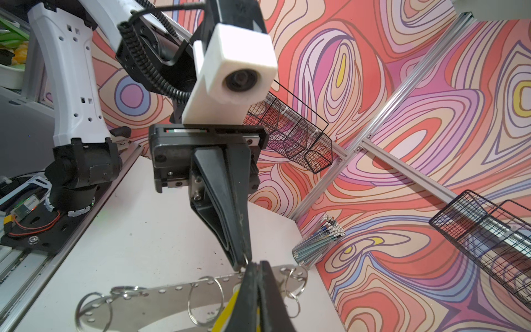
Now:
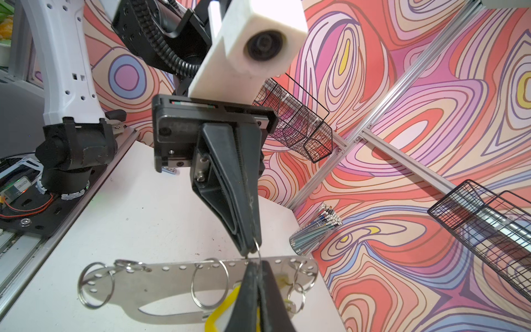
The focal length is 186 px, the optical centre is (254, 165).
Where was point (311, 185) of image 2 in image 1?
[313, 195]
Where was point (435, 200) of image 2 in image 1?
[437, 210]
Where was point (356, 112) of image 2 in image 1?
[355, 123]
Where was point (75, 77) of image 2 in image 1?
[83, 101]
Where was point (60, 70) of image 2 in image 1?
[69, 95]
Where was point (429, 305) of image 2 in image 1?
[437, 319]
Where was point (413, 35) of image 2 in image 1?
[407, 48]
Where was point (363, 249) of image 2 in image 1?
[367, 260]
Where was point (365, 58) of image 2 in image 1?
[362, 71]
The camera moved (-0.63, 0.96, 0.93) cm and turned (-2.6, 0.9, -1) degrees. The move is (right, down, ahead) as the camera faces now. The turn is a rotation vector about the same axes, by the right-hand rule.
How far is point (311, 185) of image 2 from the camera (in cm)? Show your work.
Same point in image 1: (313, 195)
Lens distortion: small
Without the rotation = (313, 195) rotated by (2.6, -0.9, 1) degrees = (309, 187)
Disparity in x = 309 - 311 = -2 px, too small to triangulate
Depth by eye ~ 89.3 cm
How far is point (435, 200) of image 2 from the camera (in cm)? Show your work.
Same point in image 1: (437, 210)
Lens distortion: small
Without the rotation = (437, 210) rotated by (2.6, -0.9, 1) degrees = (429, 204)
Disparity in x = 429 - 435 = -6 px, too small to triangulate
Depth by eye ~ 53.0 cm
